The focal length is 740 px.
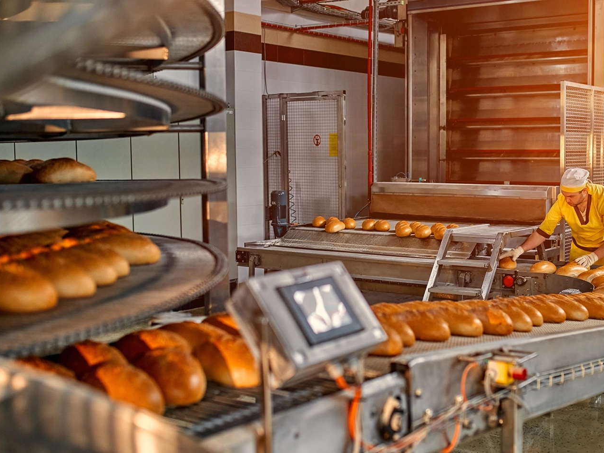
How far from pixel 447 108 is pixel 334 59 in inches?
94.9

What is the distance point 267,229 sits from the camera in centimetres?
732

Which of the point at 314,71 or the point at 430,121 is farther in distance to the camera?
the point at 314,71

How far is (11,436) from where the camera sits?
1.23 meters

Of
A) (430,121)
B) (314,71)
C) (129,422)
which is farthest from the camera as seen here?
(314,71)

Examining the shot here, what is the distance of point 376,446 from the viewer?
64.1 inches

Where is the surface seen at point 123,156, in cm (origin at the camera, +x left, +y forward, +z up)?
(143, 609, 57)

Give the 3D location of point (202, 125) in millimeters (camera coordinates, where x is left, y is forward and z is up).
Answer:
(283, 2151, 290)

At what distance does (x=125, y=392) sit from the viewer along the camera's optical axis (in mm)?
1489

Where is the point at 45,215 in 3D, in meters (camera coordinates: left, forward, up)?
(0.43, 1.28, 0.02)

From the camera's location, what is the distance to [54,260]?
5.26ft

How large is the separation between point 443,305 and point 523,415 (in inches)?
17.2

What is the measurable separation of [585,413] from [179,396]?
2.76 m

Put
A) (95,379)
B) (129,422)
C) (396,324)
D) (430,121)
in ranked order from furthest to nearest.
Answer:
1. (430,121)
2. (396,324)
3. (95,379)
4. (129,422)

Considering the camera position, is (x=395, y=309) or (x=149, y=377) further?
(x=395, y=309)

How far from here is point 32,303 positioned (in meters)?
1.45

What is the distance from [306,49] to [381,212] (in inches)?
123

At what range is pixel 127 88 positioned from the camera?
1.50 metres

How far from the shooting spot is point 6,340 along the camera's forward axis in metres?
1.24

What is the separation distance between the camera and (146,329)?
188 centimetres

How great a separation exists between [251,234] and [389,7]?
98.2 inches

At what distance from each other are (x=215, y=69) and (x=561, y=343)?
1.28 m

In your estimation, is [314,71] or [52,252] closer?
[52,252]
